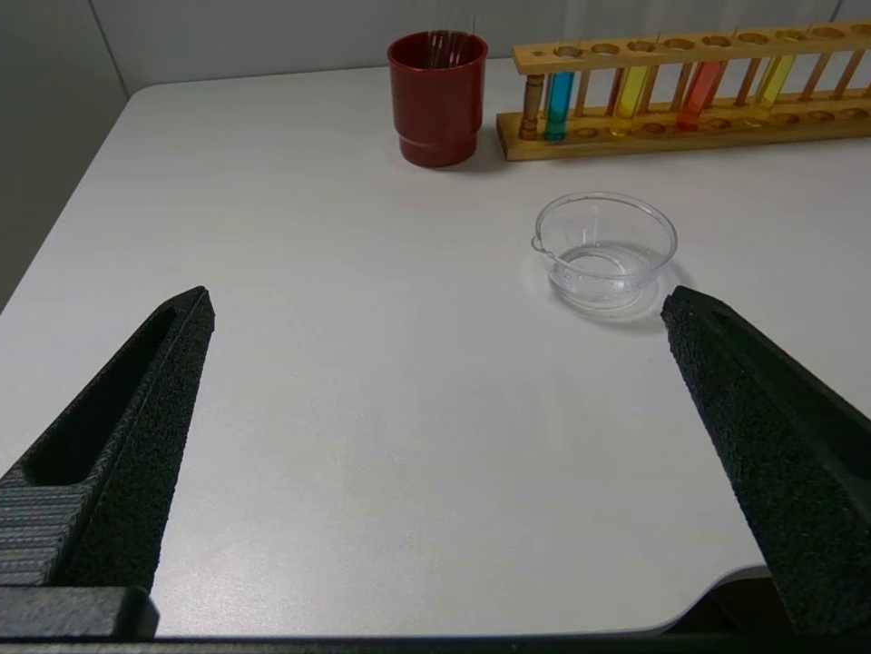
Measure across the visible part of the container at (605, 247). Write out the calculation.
Physical span ≈ 9.9 cm
Edge pixels: (535, 221), (658, 276)
Span in the image = √((658 - 535)² + (276 - 221)²) = 135 px
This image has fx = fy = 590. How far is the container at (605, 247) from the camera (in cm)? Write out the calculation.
Depth = focal length · physical span / span in the image = 590 · 9.9 / 135 = 43.3 cm
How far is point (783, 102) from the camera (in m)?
0.52
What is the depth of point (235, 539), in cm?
29.0
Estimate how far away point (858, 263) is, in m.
0.40
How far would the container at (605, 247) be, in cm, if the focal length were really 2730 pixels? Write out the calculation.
Depth = focal length · physical span / span in the image = 2730 · 9.9 / 135 = 200.2 cm
